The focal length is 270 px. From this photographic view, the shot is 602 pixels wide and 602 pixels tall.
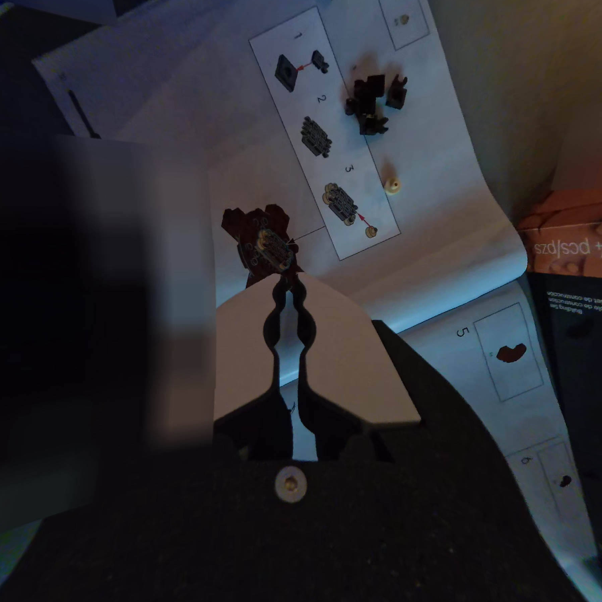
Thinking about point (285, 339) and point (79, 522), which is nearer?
point (79, 522)

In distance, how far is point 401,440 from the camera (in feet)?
0.202

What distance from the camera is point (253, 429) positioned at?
70 mm

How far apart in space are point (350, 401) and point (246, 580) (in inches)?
1.54

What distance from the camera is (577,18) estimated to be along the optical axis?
130 mm

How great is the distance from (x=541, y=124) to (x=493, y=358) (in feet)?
0.403

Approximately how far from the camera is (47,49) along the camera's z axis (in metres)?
0.121

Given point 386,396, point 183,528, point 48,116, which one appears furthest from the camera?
point 48,116

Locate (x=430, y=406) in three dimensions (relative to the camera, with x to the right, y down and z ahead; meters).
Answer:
(0.032, 0.026, 0.069)

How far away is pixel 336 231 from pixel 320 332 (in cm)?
7.0

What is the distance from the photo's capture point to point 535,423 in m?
0.167

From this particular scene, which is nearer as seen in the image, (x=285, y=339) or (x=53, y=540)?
(x=53, y=540)

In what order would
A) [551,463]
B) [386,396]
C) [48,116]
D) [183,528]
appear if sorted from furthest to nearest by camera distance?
[551,463] > [48,116] > [386,396] > [183,528]

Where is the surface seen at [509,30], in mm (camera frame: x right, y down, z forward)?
(98, -128, 129)

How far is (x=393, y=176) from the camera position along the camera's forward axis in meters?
0.138

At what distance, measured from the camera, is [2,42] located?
0.391 ft

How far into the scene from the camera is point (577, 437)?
6.38 inches

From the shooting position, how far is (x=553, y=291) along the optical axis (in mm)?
139

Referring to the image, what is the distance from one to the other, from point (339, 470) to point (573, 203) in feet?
0.500

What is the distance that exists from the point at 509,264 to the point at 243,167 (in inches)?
5.55

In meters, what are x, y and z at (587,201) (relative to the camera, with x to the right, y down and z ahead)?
(0.119, -0.042, 0.117)

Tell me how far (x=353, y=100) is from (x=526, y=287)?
0.438ft

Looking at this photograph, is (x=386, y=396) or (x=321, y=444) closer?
(x=386, y=396)
